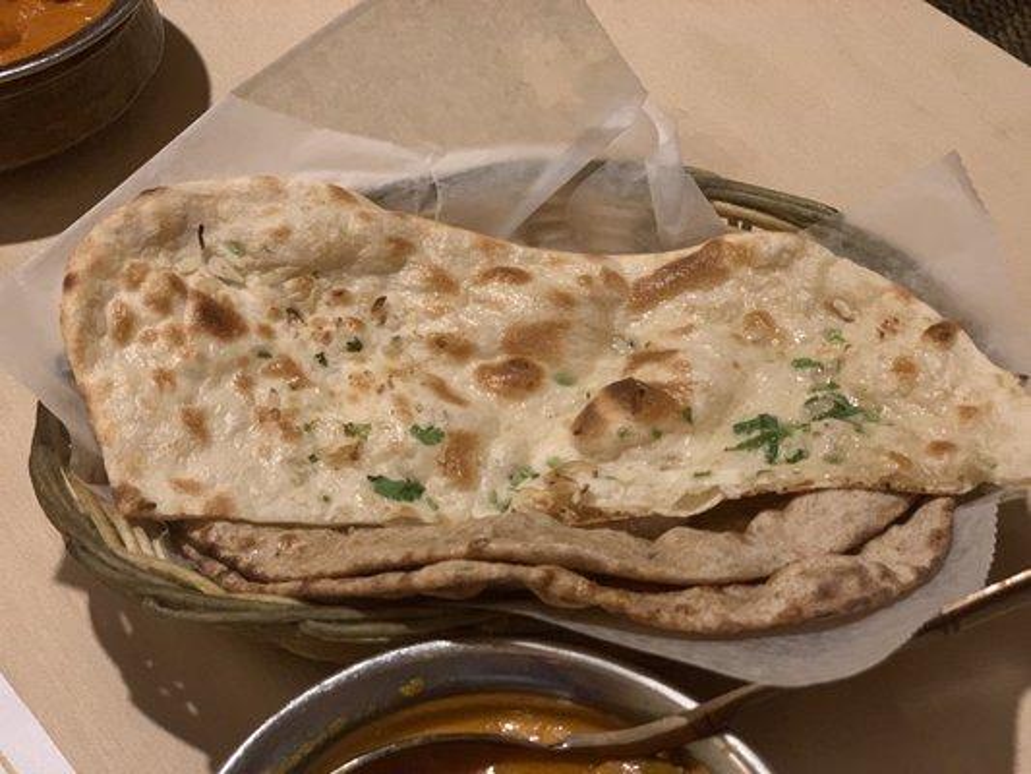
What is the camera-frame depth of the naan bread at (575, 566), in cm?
32.7
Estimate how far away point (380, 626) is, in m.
0.343
